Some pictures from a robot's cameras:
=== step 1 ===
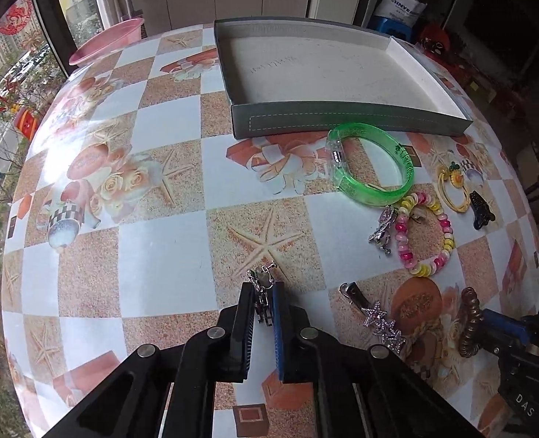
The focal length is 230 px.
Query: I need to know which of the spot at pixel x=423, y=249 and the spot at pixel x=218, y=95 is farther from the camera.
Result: The spot at pixel x=218, y=95.
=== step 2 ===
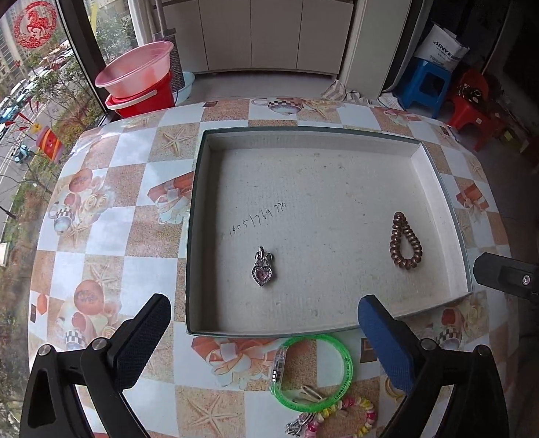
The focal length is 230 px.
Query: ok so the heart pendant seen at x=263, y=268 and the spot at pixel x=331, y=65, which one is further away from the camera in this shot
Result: The farther one is the spot at pixel x=331, y=65.
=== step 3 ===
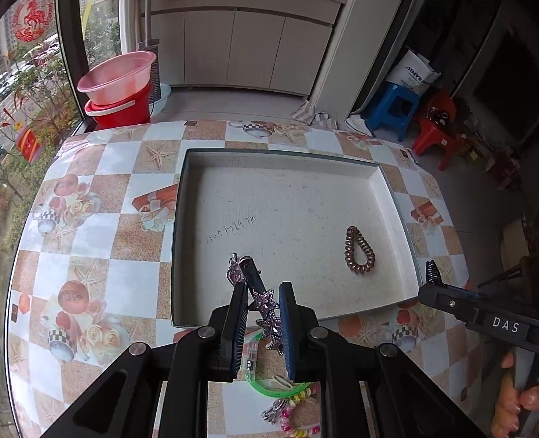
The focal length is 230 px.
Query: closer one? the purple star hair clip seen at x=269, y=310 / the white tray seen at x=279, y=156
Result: The purple star hair clip is closer.
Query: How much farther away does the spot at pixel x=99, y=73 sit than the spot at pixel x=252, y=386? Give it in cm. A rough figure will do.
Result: Depth difference is 55 centimeters.
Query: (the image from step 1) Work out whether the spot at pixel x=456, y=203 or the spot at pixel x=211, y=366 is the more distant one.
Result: Farther: the spot at pixel x=456, y=203
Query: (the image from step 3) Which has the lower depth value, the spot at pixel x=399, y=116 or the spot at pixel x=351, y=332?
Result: Looks like the spot at pixel x=351, y=332.
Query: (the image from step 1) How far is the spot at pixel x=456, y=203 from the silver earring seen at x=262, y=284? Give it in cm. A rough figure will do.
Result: About 20 centimeters apart.
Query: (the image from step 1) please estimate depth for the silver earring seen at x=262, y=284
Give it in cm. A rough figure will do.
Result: 13 centimeters.
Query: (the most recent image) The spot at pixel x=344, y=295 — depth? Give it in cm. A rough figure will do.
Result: It's roughly 24 centimeters from the lens.
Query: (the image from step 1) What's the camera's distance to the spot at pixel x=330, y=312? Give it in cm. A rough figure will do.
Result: The depth is 12 centimeters.
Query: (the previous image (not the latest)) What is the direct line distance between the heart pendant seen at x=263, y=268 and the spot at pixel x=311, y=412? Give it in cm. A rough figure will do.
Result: approx 14 centimeters
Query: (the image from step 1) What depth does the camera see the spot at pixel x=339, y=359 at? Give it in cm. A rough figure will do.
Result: About 6 centimeters from the camera.
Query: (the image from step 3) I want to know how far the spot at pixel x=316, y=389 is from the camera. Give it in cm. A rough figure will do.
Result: Somewhere near 18 centimeters.
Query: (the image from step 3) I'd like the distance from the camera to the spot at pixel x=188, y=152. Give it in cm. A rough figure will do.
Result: I'd say 27 centimeters.
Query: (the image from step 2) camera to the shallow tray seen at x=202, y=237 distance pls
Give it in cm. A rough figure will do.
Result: 21 centimeters, roughly.
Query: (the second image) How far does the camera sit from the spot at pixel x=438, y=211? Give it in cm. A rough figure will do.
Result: 23 centimeters.
